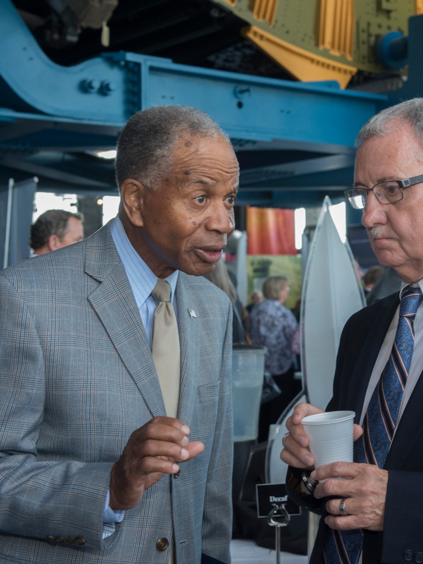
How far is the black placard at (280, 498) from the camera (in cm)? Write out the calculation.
Edges: (256, 506), (299, 506)
Physical size ≈ 17.2 cm
Size in pixels = 299 - 256 = 43 px
Focal length ≈ 640 px
Distance from the camera = focal length · physical size / size in pixels = 640 · 17.2 / 43 = 256.0 cm
